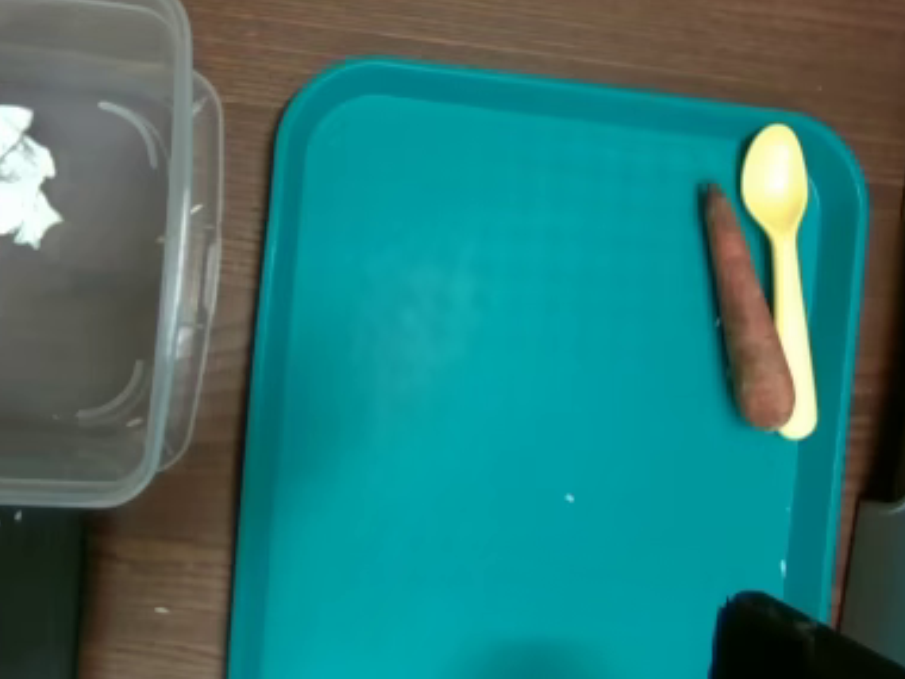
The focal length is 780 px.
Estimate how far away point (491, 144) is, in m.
0.382
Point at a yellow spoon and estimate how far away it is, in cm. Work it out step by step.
Location: (777, 194)
Edge pixels: (766, 128), (809, 432)
Apparent size = √((809 - 766)² + (432 - 128)²) = 307 px
True size ≈ 15.7 cm
Distance = focal length × true size / apparent size = 780 × 15.7 / 307 = 39.9 cm
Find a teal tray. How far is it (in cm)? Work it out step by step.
Location: (517, 503)
Edge pixels: (252, 412), (840, 465)
Apparent size = √((840 - 252)² + (465 - 412)²) = 590 px
True size ≈ 30.2 cm
Distance = focal length × true size / apparent size = 780 × 30.2 / 590 = 39.9 cm
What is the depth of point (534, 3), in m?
0.388
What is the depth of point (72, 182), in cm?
36.1
